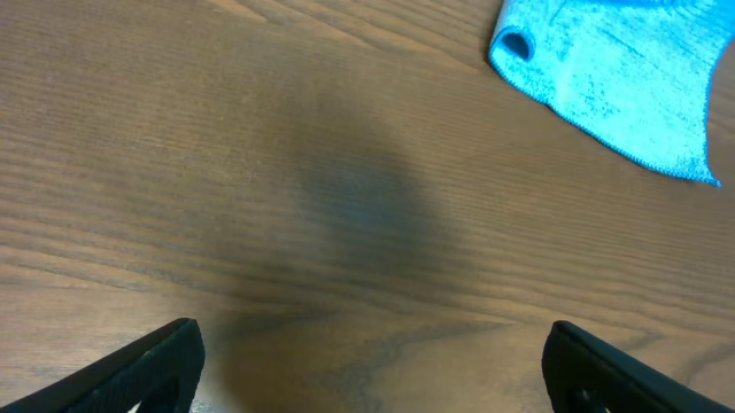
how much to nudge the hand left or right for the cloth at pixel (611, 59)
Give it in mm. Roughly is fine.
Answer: 214 mm to the right
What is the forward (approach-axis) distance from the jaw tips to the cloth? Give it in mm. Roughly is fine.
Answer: 281 mm
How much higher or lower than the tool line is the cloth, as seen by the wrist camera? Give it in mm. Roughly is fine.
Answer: 46 mm up
